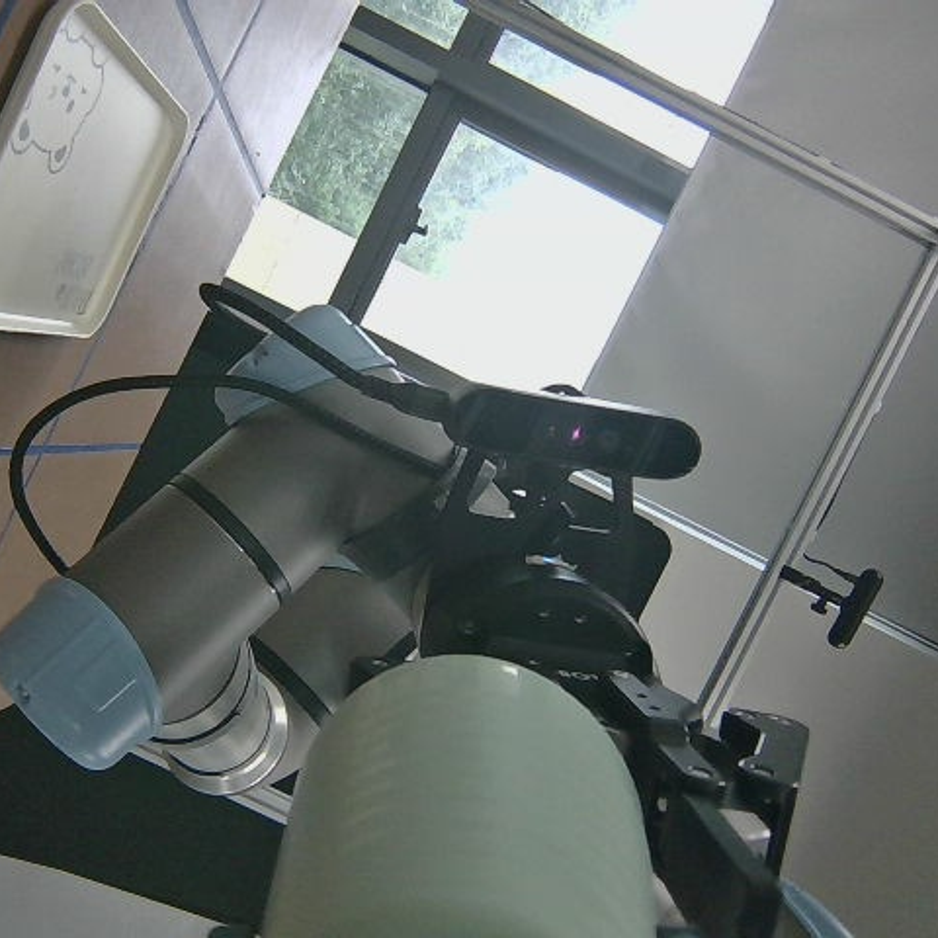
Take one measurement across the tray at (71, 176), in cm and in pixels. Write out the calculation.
Physical size ≈ 22.3 cm
Edge pixels: (4, 329), (130, 45)
Apparent size = √((130 − 4)² + (329 − 45)²) = 311 px
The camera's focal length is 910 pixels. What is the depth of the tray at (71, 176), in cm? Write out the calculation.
Distance from the camera = focal length × physical size / apparent size = 910 × 22.3 / 311 = 65.3 cm
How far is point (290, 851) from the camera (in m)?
0.142
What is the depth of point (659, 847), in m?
0.259
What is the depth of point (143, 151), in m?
0.780
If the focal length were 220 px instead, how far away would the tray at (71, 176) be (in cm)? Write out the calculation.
Distance from the camera = focal length × physical size / apparent size = 220 × 22.3 / 311 = 15.8 cm
